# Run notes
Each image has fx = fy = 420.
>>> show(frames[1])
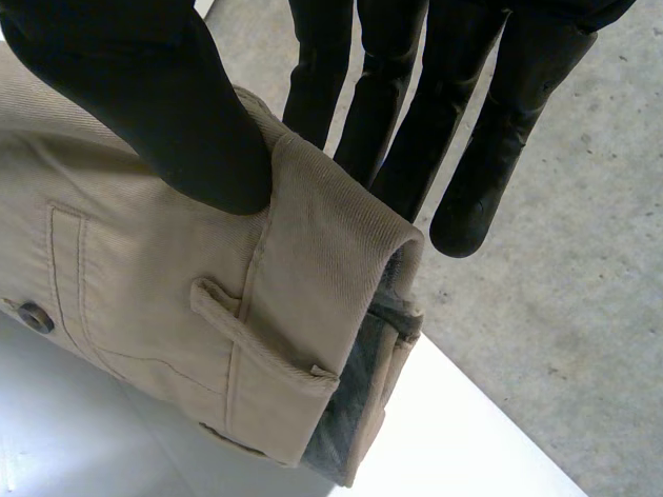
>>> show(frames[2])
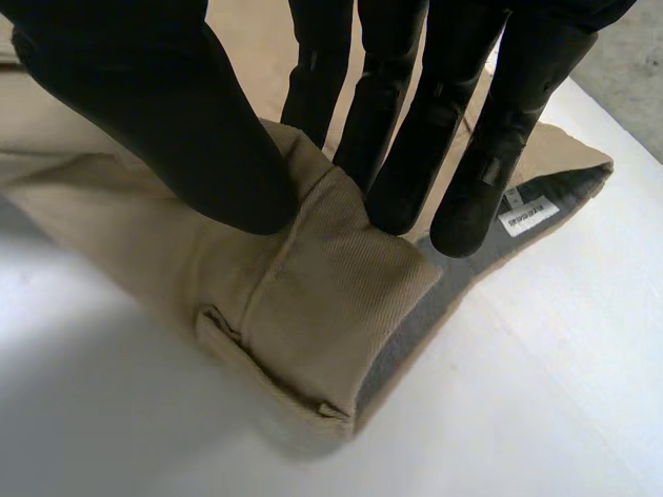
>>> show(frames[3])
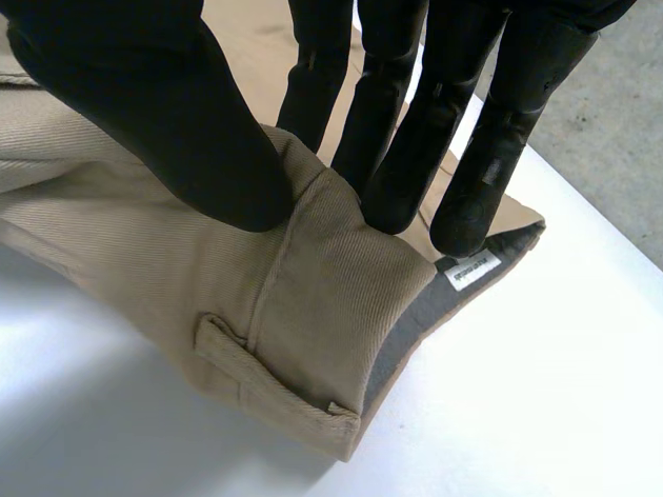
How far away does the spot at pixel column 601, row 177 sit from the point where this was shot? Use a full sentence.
The spot at pixel column 601, row 177 has a depth from the camera of 629 mm.

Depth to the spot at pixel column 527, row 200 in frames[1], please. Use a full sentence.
Relative to the camera, the spot at pixel column 527, row 200 in frames[1] sits at a depth of 661 mm.

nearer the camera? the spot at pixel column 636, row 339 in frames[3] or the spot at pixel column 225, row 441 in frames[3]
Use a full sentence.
Checking the spot at pixel column 636, row 339 in frames[3] against the spot at pixel column 225, row 441 in frames[3], the one with less depth is the spot at pixel column 225, row 441 in frames[3].

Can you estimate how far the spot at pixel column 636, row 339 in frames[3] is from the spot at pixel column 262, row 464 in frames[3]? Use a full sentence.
Measured in 3D, the distance from the spot at pixel column 262, row 464 in frames[3] to the spot at pixel column 636, row 339 in frames[3] is 412 mm.

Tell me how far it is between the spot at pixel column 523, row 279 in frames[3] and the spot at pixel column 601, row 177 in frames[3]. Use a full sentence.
The estimated distance from the spot at pixel column 601, row 177 in frames[3] to the spot at pixel column 523, row 279 in frames[3] is 391 mm.

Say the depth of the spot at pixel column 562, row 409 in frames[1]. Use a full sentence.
From where the picture was taken, the spot at pixel column 562, row 409 in frames[1] is about 650 mm away.

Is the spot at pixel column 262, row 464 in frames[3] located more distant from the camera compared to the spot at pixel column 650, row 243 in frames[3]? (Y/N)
N.

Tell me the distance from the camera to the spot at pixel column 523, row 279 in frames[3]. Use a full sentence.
From the lens, the spot at pixel column 523, row 279 in frames[3] is about 357 mm away.

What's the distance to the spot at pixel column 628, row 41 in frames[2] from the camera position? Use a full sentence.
The estimated depth of the spot at pixel column 628, row 41 in frames[2] from the camera is 573 mm.

